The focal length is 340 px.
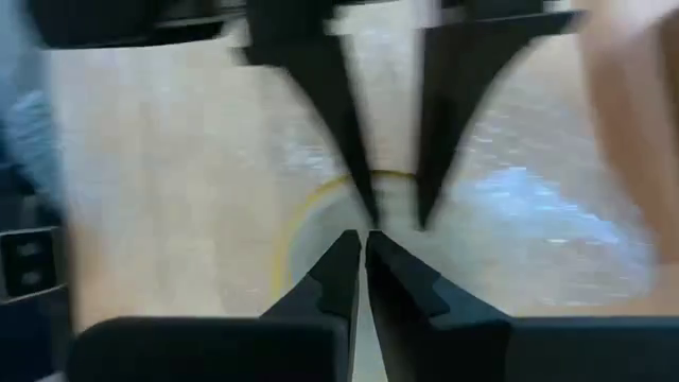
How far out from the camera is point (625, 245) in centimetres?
21.5

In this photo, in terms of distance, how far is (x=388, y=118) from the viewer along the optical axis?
221mm

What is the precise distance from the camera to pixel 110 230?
0.23 m

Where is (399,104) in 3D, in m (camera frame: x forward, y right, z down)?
(0.221, 0.038, -0.056)

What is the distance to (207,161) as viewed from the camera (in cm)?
22.5

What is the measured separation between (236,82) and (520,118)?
185 mm

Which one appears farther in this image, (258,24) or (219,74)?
(219,74)

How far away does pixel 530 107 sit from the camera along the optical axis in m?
0.22

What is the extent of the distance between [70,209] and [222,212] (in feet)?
0.34

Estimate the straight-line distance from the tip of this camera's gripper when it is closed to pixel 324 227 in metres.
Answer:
0.11

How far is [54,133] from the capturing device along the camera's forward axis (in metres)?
0.23

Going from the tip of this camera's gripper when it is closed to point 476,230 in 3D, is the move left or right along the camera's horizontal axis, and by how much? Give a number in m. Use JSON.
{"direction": "right", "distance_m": 0.077}

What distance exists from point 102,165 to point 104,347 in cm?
23.6

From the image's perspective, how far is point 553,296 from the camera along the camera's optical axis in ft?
0.71

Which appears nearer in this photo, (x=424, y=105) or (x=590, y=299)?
(x=424, y=105)

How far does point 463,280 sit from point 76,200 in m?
0.26

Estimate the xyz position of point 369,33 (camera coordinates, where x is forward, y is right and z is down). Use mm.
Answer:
(223, 19, -103)

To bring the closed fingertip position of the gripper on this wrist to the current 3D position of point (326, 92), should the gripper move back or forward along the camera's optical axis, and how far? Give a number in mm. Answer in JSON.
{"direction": "back", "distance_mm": 29}

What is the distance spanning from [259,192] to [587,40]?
0.23m

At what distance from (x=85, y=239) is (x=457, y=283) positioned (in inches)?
9.67

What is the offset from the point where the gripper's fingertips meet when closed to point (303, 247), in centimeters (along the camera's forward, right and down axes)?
(11.2, -3.4, 1.7)

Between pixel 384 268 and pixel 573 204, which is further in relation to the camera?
pixel 573 204

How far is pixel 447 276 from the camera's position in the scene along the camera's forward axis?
0.718 feet

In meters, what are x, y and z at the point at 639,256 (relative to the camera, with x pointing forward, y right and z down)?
(0.215, 0.189, 0.040)

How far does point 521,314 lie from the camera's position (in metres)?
0.22
